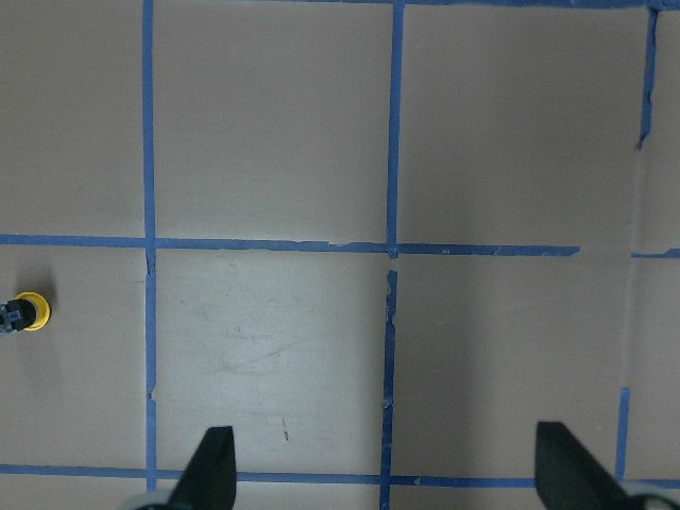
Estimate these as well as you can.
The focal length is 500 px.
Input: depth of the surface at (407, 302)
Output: From where the picture was taken, the surface at (407, 302) is about 19.6 inches away.
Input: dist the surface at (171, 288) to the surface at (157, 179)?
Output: A string stretched from the surface at (171, 288) to the surface at (157, 179) would measure 4.3 inches.
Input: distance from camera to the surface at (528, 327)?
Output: The estimated depth of the surface at (528, 327) from the camera is 19.7 inches.
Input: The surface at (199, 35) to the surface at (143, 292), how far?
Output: A straight line from the surface at (199, 35) to the surface at (143, 292) would be 10.1 inches long.
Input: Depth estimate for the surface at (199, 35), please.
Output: The image puts the surface at (199, 35) at a depth of 18.5 inches.
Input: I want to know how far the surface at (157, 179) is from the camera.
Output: In camera coordinates, the surface at (157, 179) has a depth of 19.1 inches.
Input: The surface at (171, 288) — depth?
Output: The camera's distance to the surface at (171, 288) comes out to 19.5 inches.
